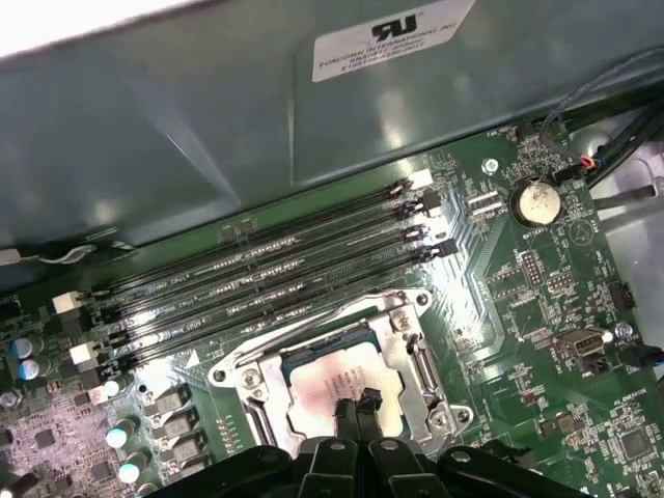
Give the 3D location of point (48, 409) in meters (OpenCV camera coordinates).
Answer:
(-0.118, 0.065, 0.170)

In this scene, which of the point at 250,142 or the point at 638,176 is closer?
the point at 250,142

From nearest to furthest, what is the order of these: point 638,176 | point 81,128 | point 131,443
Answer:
point 81,128 < point 131,443 < point 638,176

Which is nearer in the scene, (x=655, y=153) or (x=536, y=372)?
(x=536, y=372)

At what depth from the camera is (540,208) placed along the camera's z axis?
188 millimetres

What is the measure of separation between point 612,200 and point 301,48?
21.0cm

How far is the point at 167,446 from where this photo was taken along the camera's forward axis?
0.173 metres

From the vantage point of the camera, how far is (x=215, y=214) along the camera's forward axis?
17.7 centimetres

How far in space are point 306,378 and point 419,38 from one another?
0.135 m

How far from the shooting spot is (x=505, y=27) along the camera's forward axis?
3.47 inches

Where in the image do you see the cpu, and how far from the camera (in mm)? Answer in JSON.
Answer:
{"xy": [321, 388], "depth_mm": 173}

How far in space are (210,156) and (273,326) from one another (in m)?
0.093

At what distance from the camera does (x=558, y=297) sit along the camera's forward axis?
0.636 ft

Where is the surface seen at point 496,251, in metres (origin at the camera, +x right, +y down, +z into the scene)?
(0.077, -0.001, 0.192)

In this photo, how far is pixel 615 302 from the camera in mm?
195

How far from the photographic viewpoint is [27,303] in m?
0.171

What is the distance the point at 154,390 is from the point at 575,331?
0.192 m

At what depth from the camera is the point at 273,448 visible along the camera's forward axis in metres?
0.101
